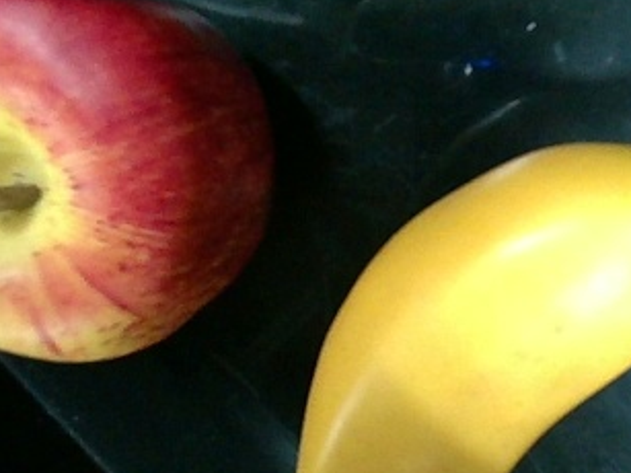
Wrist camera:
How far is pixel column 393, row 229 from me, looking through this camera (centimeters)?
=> about 18.2 centimeters
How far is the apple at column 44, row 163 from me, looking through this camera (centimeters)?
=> about 12.7 centimeters
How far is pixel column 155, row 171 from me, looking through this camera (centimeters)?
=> about 12.7 centimeters
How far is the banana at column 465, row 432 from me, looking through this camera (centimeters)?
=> about 12.0 centimeters
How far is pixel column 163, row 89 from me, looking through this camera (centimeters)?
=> about 12.9 centimeters
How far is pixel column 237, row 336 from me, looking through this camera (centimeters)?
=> about 19.9 centimeters
